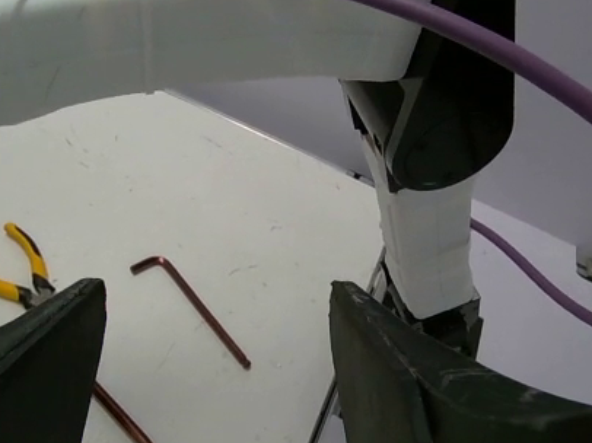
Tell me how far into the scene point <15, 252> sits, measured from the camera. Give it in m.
0.568

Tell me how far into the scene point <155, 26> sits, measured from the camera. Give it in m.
0.214

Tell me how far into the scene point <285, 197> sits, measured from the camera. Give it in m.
0.731

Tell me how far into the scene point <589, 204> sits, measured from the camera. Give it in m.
0.772

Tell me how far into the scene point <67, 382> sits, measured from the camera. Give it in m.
0.114

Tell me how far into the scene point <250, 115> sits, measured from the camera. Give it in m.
0.841

